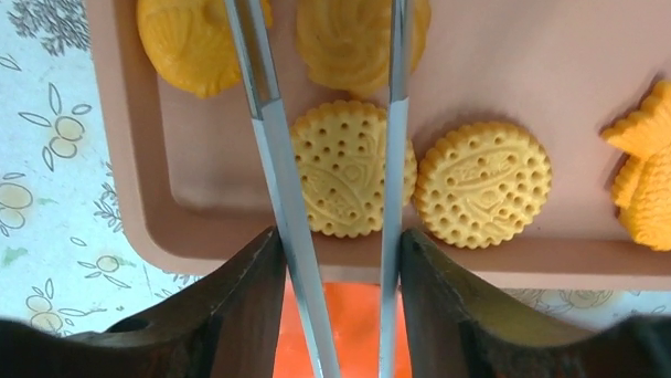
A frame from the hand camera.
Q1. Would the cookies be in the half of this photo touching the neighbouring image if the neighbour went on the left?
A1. no

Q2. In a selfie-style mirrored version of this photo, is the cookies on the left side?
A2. yes

